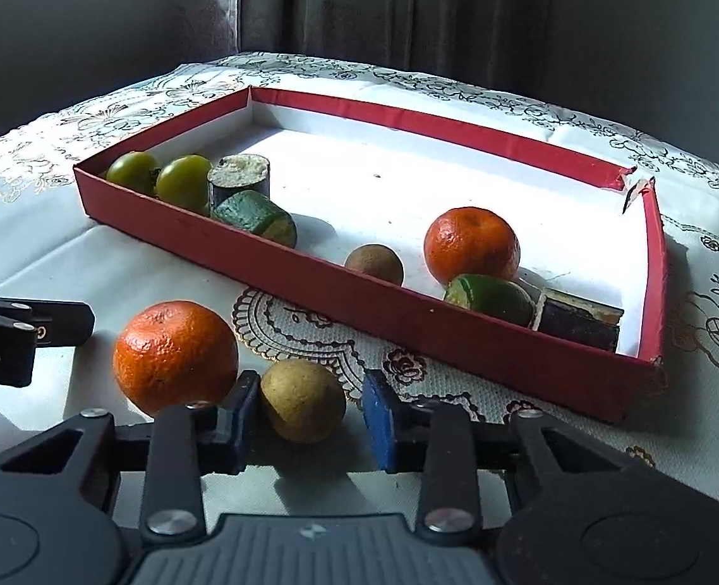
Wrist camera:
Question: the camera and the point at (615, 250) more than 5 inches apart? (yes/no)
Answer: yes

Question: the camera and the point at (219, 67) more than 16 inches apart? (yes/no)
Answer: yes

Question: the camera and the point at (275, 457) more than 3 inches apart? (yes/no)
Answer: yes

Question: the camera and the point at (464, 484) more than 5 inches apart? (yes/no)
Answer: no

Question: the camera and the point at (639, 355) more than 10 inches apart? (yes/no)
Answer: no

